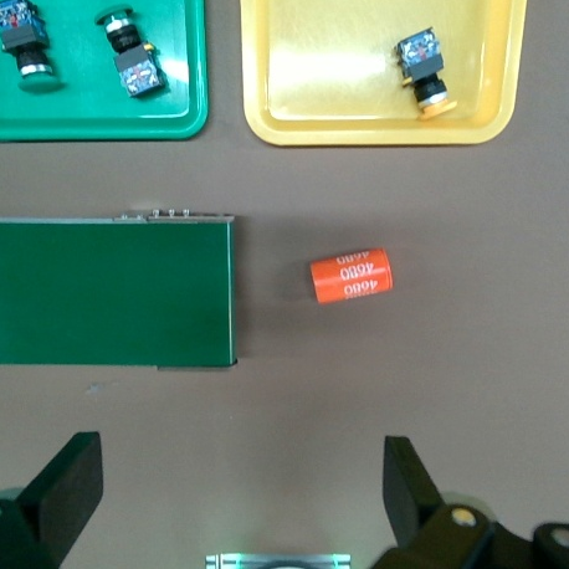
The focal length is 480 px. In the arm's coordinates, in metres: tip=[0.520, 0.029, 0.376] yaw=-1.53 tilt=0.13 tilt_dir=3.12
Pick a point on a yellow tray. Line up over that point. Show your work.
Yellow tray: at (321, 31)
Spot straight below the gripper: (268, 244)
Gap right in the image ≈ 0.056 m
Gap up in the image ≈ 0.216 m
Image right, in the arm's axes = (cos(yaw), sin(yaw)) = (cos(-1.53), sin(-1.53)) = (0.041, -0.999)
Image up, in the arm's axes = (-sin(yaw), cos(yaw)) = (0.999, 0.041)
Move = gap right × image right + gap up × image up = 0.056 × (0.041, -0.999) + 0.216 × (0.999, 0.041) = (0.218, -0.047) m
New position = tip + move = (0.520, 0.029) + (0.218, -0.047) = (0.738, -0.018) m
Length of the move = √(0.218² + (-0.047)²) = 0.223 m
Already lined up (within 0.02 m)? 0.223 ≥ 0.02, so no
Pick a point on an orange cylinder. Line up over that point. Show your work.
Orange cylinder: at (359, 273)
Spot straight below the gripper: (268, 244)
Gap right in the image ≈ 0.096 m
Gap up in the image ≈ -0.025 m
Image right, in the arm's axes = (cos(yaw), sin(yaw)) = (cos(-1.53), sin(-1.53)) = (0.041, -0.999)
Image up, in the arm's axes = (-sin(yaw), cos(yaw)) = (0.999, 0.041)
Move = gap right × image right + gap up × image up = 0.096 × (0.041, -0.999) + (-0.025) × (0.999, 0.041) = (-0.021, -0.097) m
New position = tip + move = (0.520, 0.029) + (-0.021, -0.097) = (0.499, -0.068) m
Length of the move = √((-0.021)² + (-0.097)²) = 0.099 m
Already lined up (within 0.02 m)? 0.099 ≥ 0.02, so no
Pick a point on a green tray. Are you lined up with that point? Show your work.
Green tray: at (92, 108)
Spot straight below the gripper: (268, 244)
Gap right in the image ≈ -0.180 m
Gap up in the image ≈ 0.146 m
Image right, in the arm's axes = (cos(yaw), sin(yaw)) = (cos(-1.53), sin(-1.53)) = (0.041, -0.999)
Image up, in the arm's axes = (-sin(yaw), cos(yaw)) = (0.999, 0.041)
Move = gap right × image right + gap up × image up = -0.180 × (0.041, -0.999) + 0.146 × (0.999, 0.041) = (0.138, 0.186) m
New position = tip + move = (0.520, 0.029) + (0.138, 0.186) = (0.658, 0.215) m
Length of the move = √(0.138² + 0.186²) = 0.232 m
Lined up (within 0.02 m)? 0.232 ≥ 0.02, so no
